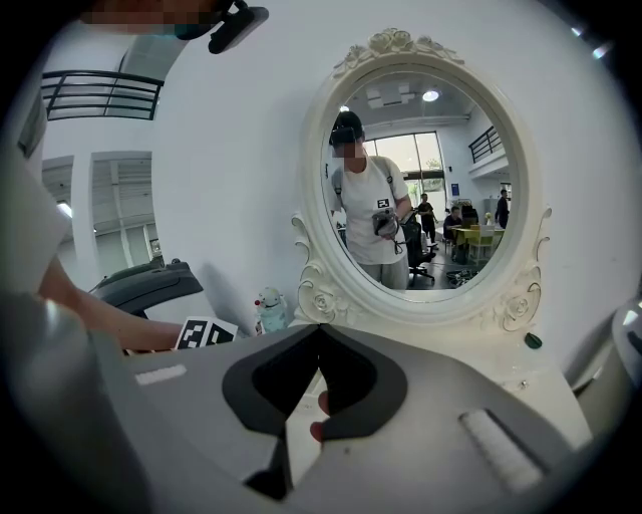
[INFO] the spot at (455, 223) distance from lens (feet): 10.0
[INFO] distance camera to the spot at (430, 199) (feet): 14.1
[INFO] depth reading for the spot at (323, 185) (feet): 1.1
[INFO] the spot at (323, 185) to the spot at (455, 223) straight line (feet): 14.3
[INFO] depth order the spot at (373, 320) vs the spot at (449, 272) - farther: spot at (449, 272)
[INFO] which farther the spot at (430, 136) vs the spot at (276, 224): spot at (430, 136)
